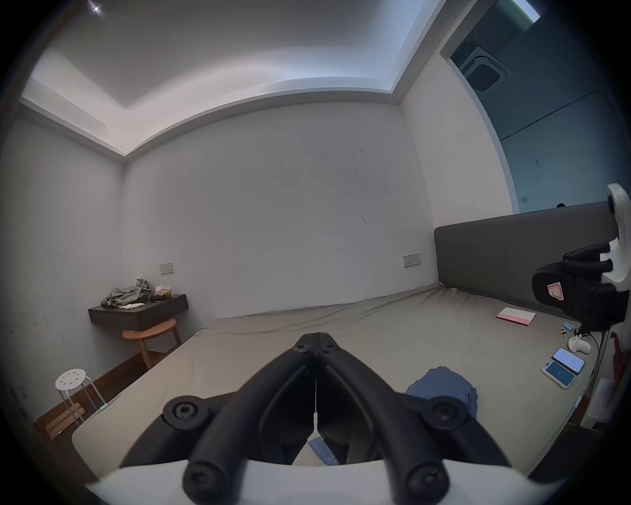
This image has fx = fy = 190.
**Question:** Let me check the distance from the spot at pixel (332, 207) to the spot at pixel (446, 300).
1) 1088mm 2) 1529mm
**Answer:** 1

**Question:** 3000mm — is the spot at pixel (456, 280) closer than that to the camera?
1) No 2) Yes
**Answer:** 2

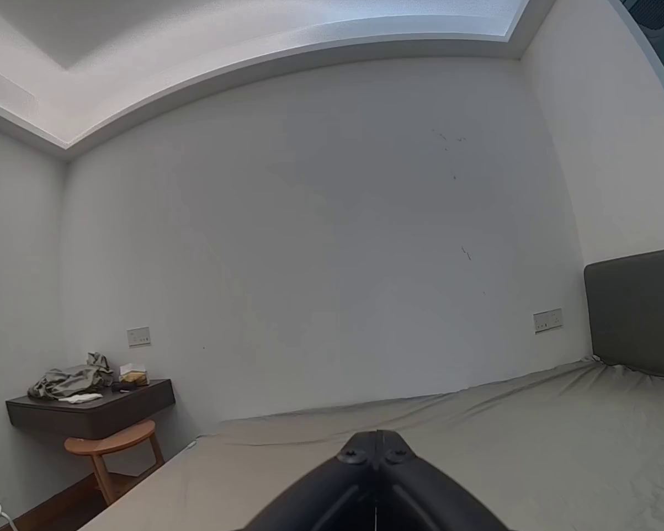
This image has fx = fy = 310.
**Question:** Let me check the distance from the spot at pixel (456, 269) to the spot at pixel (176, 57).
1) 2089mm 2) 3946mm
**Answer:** 1

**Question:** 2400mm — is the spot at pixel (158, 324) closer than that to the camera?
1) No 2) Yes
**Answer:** 2

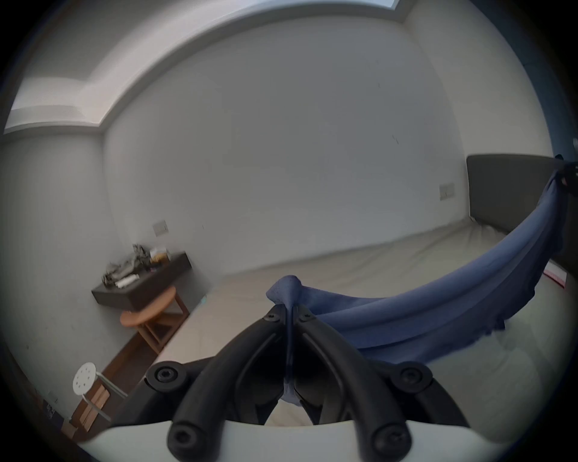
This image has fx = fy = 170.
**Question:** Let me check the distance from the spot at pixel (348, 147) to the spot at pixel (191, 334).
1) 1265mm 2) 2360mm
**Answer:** 1

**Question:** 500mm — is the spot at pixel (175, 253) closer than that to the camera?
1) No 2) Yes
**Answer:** 1

